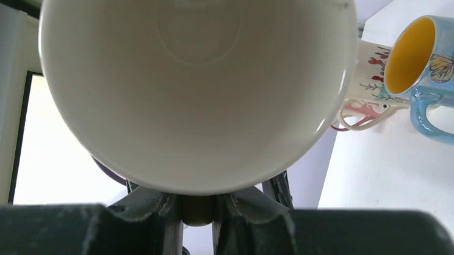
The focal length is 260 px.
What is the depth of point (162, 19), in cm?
10.1
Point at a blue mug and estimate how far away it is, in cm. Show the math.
Position in the image: (418, 48)
Opposite edges: (421, 17), (421, 133)
Apparent size = 133 − 17 = 116 px
Physical size ≈ 12.1 cm
Distance = focal length × physical size ÷ apparent size = 260 × 12.1 ÷ 116 = 27.1 cm
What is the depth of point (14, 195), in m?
2.01
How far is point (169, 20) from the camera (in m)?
0.10
